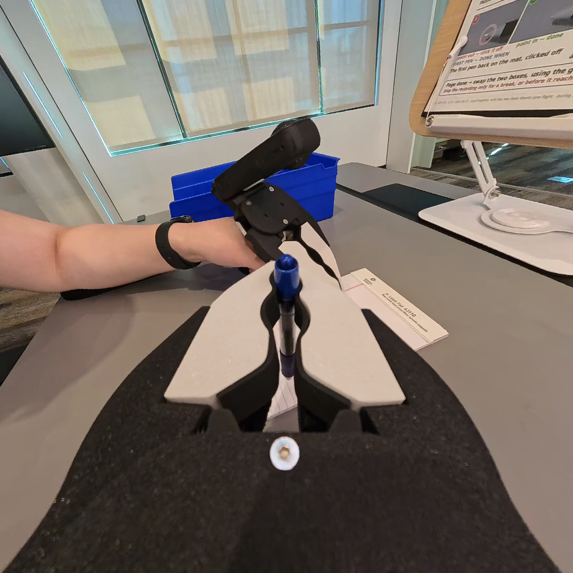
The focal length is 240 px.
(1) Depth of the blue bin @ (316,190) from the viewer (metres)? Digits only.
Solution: 0.416
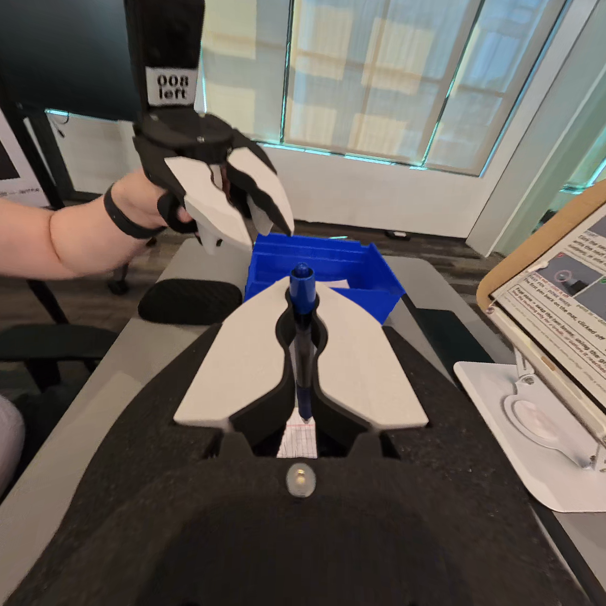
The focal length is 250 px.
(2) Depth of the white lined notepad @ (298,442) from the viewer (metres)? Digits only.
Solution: 0.330
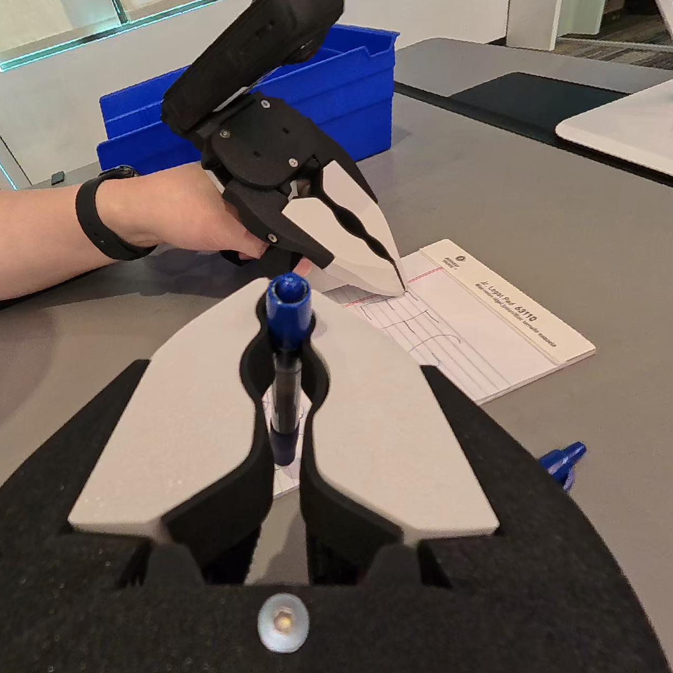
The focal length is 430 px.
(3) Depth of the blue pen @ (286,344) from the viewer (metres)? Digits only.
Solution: 0.107
